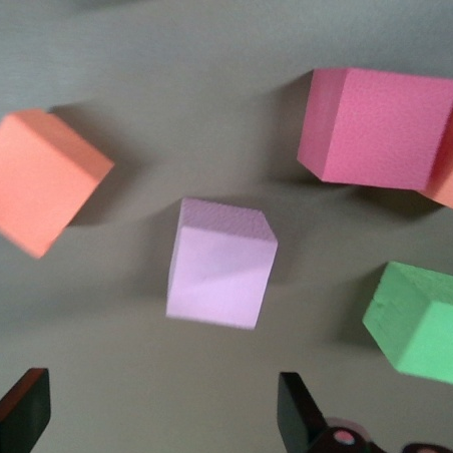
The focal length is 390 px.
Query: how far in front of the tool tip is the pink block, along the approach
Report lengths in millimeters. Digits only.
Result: 75
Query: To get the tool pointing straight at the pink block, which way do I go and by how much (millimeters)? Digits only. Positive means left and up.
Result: (-29, 45)
